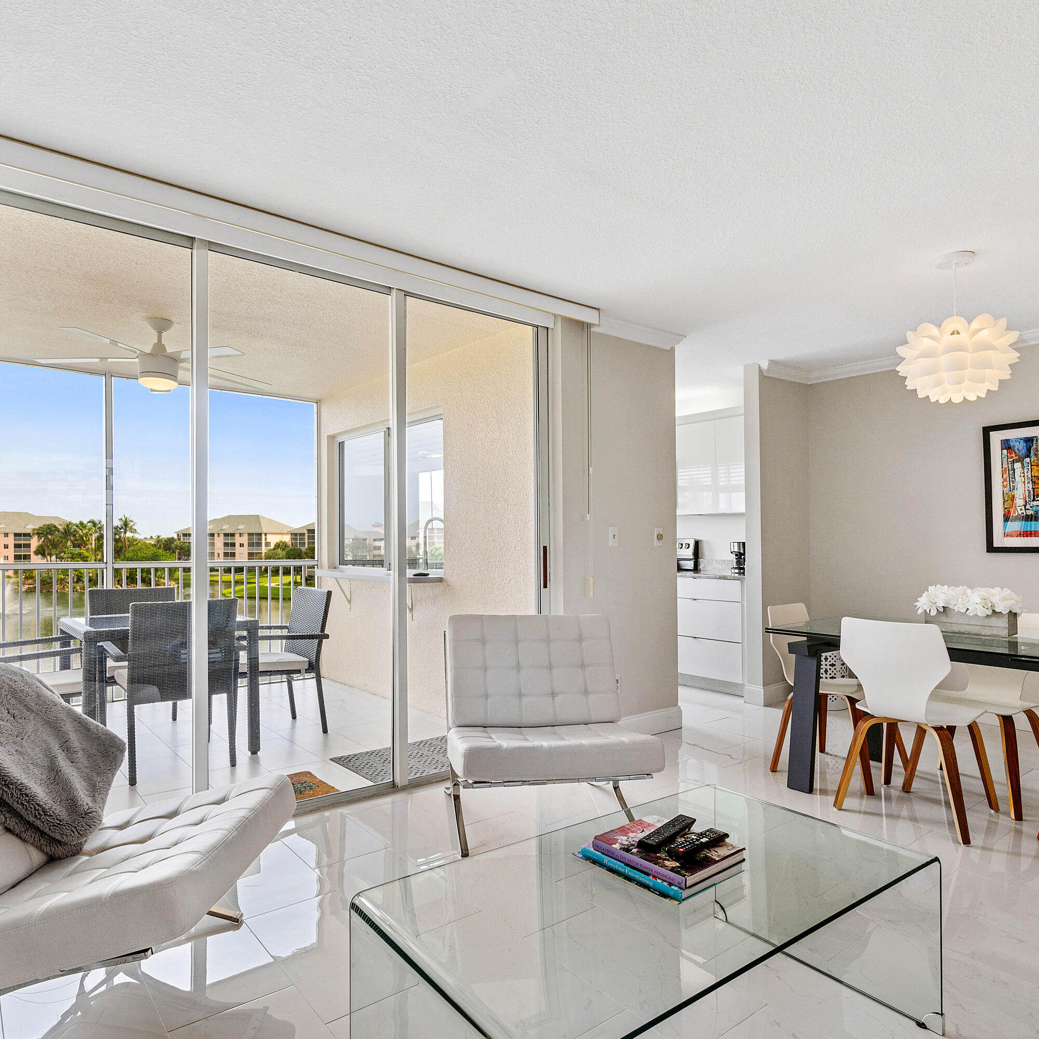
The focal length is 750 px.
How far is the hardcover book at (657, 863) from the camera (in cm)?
188.7
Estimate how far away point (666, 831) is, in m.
1.99
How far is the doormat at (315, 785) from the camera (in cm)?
324.6
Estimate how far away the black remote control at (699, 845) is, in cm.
194.3
